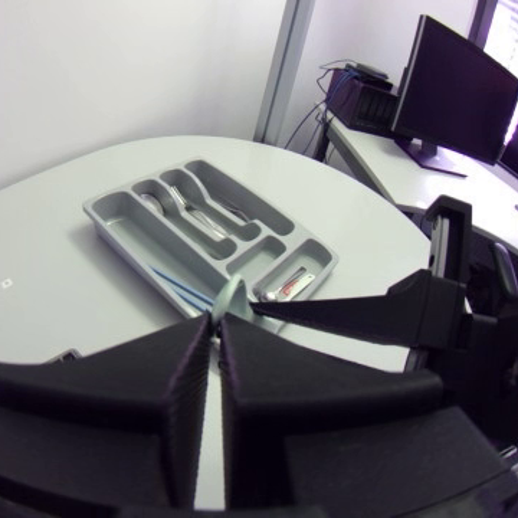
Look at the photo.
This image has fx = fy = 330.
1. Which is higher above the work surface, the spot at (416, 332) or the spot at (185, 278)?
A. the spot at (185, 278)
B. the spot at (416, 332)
B
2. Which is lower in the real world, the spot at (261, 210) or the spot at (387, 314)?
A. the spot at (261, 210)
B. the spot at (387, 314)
A
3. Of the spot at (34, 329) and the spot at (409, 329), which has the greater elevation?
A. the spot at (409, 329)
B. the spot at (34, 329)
A
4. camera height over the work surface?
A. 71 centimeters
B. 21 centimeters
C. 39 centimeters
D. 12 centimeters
C
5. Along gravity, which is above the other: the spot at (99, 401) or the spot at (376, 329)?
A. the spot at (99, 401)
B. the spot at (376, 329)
A
